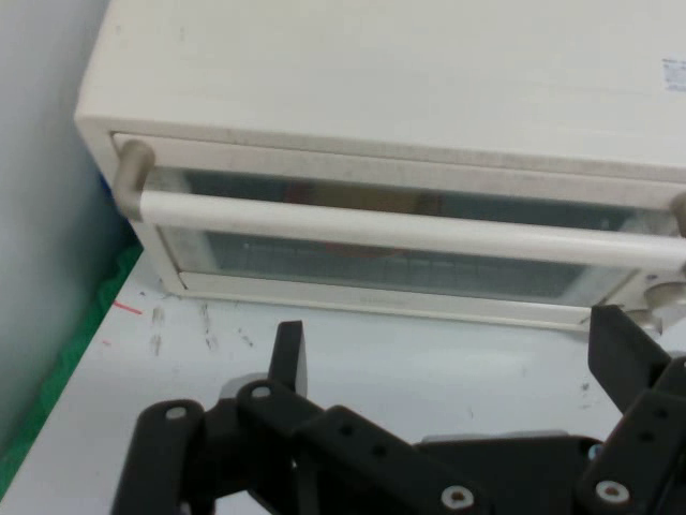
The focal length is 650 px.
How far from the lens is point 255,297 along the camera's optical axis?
0.665 metres

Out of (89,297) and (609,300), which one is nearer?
(609,300)

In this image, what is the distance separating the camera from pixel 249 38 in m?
0.436

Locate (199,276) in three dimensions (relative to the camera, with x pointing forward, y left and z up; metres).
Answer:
(0.630, 0.139, -0.019)

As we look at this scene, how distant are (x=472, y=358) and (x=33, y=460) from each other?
443mm

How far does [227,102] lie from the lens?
1.355 ft

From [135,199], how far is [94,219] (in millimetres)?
514

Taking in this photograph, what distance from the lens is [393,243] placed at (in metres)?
0.409

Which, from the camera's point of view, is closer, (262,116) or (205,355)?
(262,116)

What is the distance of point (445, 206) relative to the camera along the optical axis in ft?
1.551

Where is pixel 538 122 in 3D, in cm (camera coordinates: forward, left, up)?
(41.3, -12.3, 8.5)

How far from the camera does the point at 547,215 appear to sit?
47.0cm

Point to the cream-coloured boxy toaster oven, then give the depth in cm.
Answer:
(429,75), 42.7 cm

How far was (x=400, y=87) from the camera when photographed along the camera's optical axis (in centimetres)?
42.2

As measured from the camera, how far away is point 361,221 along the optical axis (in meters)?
0.404

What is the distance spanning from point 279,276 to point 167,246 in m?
0.108

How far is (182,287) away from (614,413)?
454mm
